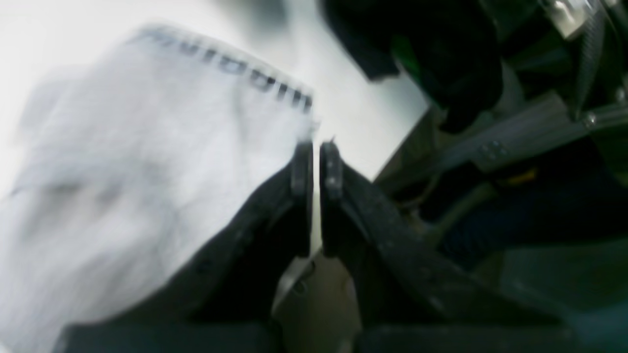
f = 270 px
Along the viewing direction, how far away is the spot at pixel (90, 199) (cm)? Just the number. 17.6
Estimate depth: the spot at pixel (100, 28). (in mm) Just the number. 233
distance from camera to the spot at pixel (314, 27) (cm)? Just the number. 37.0
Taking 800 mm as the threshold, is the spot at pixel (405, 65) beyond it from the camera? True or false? false
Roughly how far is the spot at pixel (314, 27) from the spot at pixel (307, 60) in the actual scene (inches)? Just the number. 2.8
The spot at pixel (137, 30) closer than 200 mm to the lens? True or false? false
